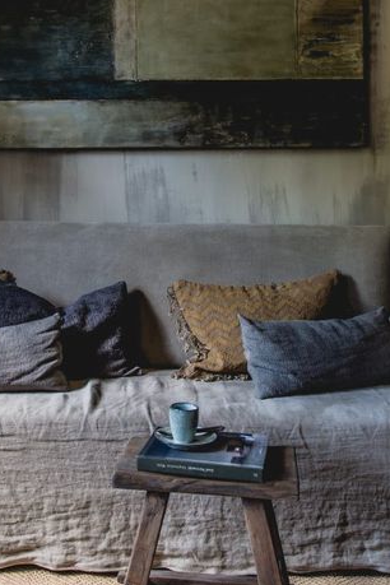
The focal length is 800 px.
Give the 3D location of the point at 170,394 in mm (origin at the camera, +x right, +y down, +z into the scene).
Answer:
(-80, 316, 2554)

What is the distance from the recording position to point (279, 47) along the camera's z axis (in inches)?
125

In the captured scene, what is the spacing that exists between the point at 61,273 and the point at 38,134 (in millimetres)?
596

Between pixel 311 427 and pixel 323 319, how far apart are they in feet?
2.04

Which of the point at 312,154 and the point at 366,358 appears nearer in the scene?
the point at 366,358

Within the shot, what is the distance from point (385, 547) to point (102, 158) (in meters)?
1.76

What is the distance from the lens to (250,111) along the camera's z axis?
3.20 meters

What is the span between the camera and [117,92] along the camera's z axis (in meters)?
3.14

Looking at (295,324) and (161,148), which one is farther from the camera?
(161,148)

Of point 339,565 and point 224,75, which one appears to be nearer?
point 339,565

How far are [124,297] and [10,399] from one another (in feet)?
2.03

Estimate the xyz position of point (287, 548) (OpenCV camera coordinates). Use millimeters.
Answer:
(255, 712, 2351)

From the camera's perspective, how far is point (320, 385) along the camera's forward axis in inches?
101

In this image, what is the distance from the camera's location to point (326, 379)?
2.58 meters

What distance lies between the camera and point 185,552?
2.35 metres

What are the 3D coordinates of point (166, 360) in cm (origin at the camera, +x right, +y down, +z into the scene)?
(-11, 25, 299)

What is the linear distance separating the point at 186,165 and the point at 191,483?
1.69 meters

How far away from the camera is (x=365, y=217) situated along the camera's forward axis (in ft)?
10.9

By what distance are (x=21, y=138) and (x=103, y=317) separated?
87cm

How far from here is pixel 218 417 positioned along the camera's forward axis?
2385 millimetres

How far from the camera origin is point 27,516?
2331mm
